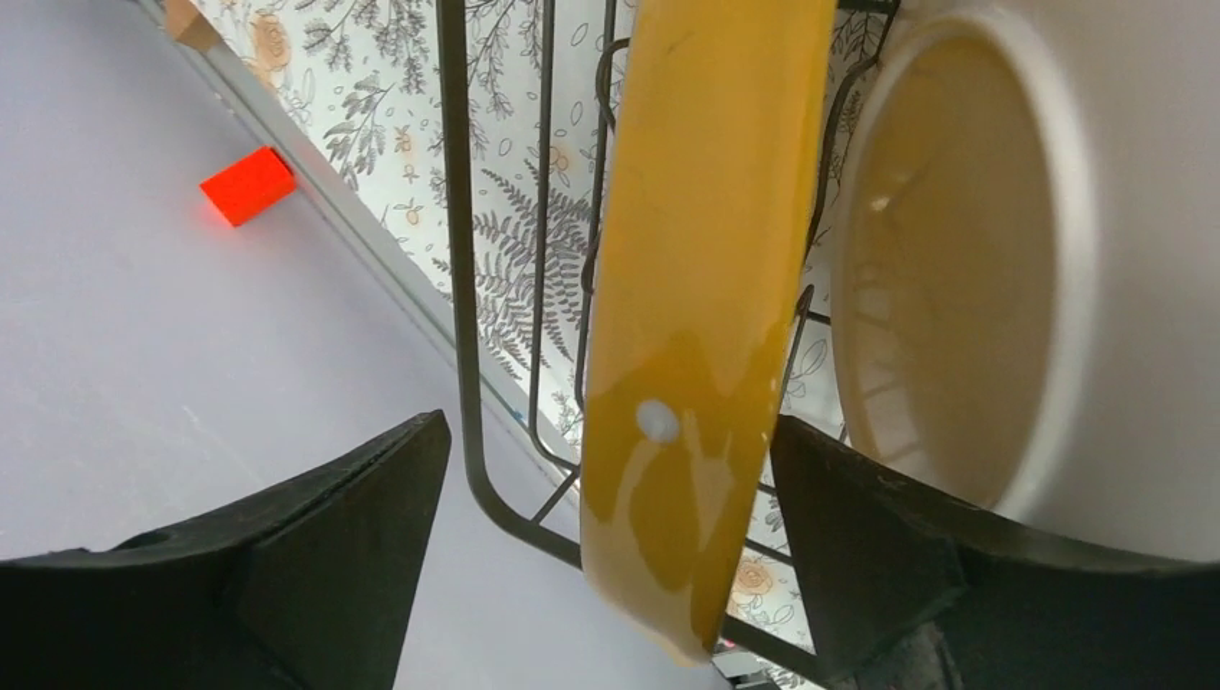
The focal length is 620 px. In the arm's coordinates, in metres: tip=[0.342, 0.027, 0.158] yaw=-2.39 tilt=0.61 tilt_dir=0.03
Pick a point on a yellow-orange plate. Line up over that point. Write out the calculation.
Yellow-orange plate: at (709, 200)
Where the gripper would land: (767, 254)
Offset right in the image ≈ 0.034 m, after correcting for the viewing angle (in raw pixels, the point is left of the landing spot)
Offset up in the image ≈ 0.067 m
Image right, in the arm's axes = (cos(yaw), sin(yaw)) = (cos(-2.39), sin(-2.39)) = (-0.731, -0.683)
Image up, in the arm's axes = (-sin(yaw), cos(yaw)) = (0.683, -0.731)
Move = offset right * image right + offset up * image up = 0.034 * (-0.731, -0.683) + 0.067 * (0.683, -0.731) = (0.021, -0.072) m
New position = tip + move = (0.342, 0.027) + (0.021, -0.072) = (0.363, -0.045) m
Distance to move = sqrt(0.021^2 + (-0.072)^2) = 0.075 m
Lined up already (within 0.02 m)? 0.075 >= 0.02, so no
